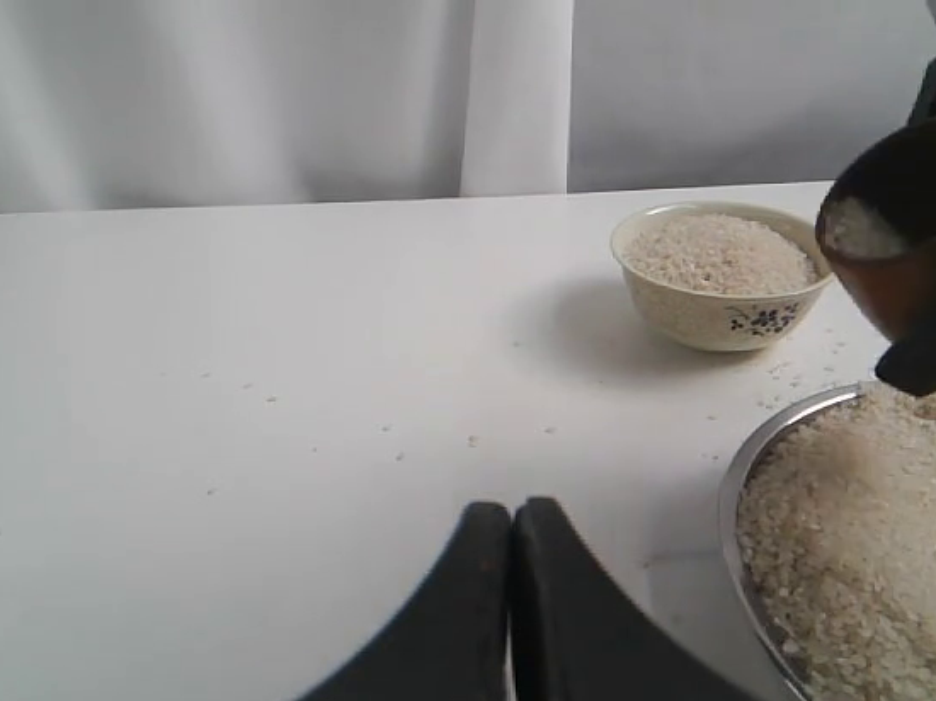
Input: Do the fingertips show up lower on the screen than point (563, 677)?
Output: No.
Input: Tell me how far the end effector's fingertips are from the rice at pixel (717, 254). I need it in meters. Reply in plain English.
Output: The Euclidean distance from the gripper fingertips to the rice at pixel (717, 254) is 0.40 m.
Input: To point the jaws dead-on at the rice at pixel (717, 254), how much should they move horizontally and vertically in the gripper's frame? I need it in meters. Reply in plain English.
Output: The alignment correction needed for the rice at pixel (717, 254) in the end effector's frame is 0.12 m to the right and 0.04 m down.
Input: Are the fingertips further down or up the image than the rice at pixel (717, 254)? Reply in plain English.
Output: In the image, the fingertips appear further down.
